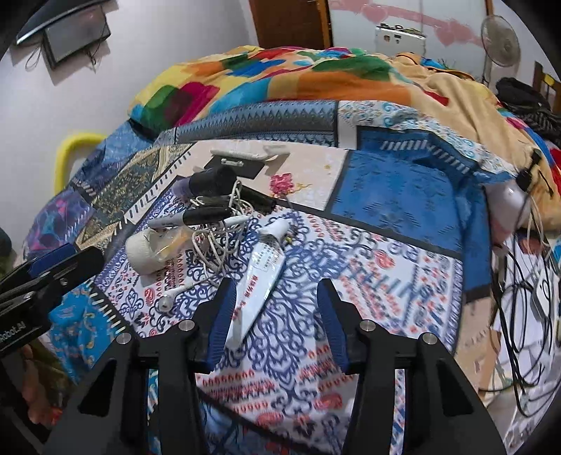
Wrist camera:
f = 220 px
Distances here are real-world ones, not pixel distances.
Measure how far pixel (x=367, y=300) and pixel (x=224, y=247) are from each other. Reply in plain English.
=> Just about 11.6 centimetres.
Need depth of pixel (x=367, y=300) from the camera. Reply in plain English.
=> Around 13.3 centimetres.
Say how far pixel (x=202, y=146) is from pixel (x=360, y=301). Reply in plain English.
=> Around 27.3 centimetres.
How far away does pixel (x=360, y=301) sit from the point where this was shot? Reply in plain English.
=> About 13.4 centimetres from the camera.
What is the depth value of pixel (x=224, y=247)? Reply in plain English.
=> Its depth is about 17.2 centimetres.
How far back from the lens is pixel (x=443, y=204)? Reply in plain English.
=> 16.3 centimetres from the camera.
If I'm looking through this camera, how far away is pixel (x=348, y=281)? Reply in plain English.
=> It's about 14.3 centimetres away.
